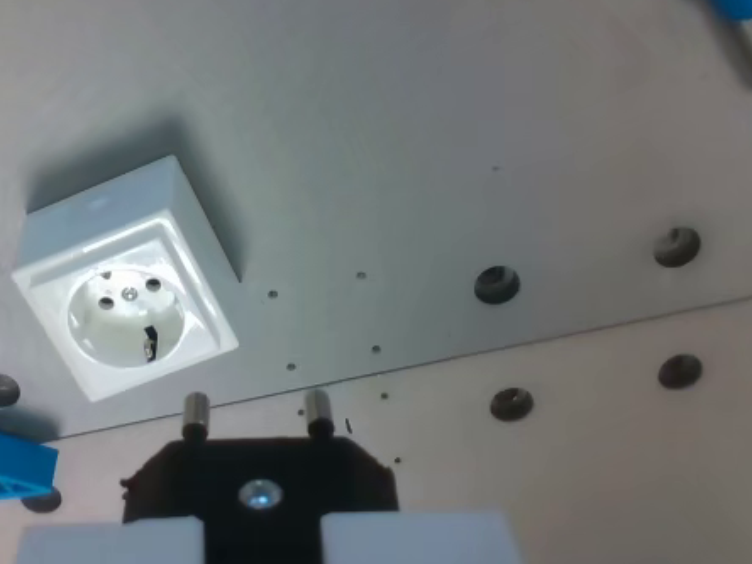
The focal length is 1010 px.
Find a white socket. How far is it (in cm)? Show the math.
Location: (122, 268)
Edge pixels: (88, 191), (164, 374)
Size in the image = √((164 - 88)² + (374 - 191)²) = 198 px
Real size ≈ 7.4 cm
Depth = focal length × real size / size in the image = 1010 × 7.4 / 198 = 37.7 cm
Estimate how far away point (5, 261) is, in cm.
40.1
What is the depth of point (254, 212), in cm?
39.2
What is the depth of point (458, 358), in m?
0.428
